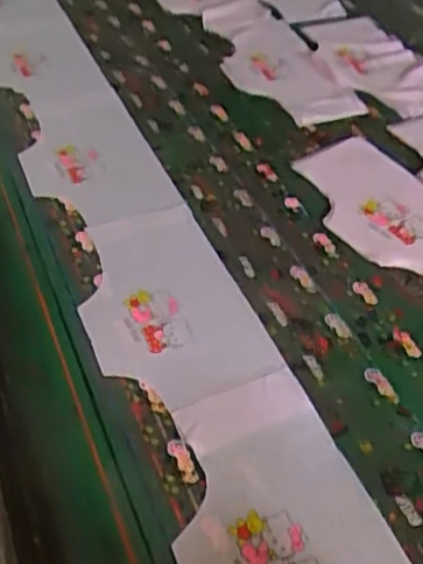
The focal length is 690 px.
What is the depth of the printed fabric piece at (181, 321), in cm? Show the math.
Edge pixels: (124, 219), (196, 402)
Real size: about 20.9 cm
Size in pixels = sqrt((196 - 124)^2 + (402 - 219)^2) = 197 px
Distance from the camera = focal length * real size / size in pixels = 690 * 20.9 / 197 = 73.2 cm
